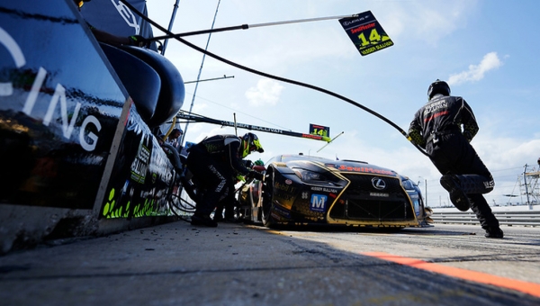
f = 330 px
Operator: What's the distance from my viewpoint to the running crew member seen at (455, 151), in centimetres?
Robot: 331.4 cm.
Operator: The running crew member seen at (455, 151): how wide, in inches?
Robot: 21.3 in.
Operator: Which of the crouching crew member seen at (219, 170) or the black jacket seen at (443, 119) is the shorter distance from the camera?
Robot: The black jacket.
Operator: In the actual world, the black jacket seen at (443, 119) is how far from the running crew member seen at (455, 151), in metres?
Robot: 0.351 m.
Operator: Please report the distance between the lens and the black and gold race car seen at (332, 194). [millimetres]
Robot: 3702 mm.
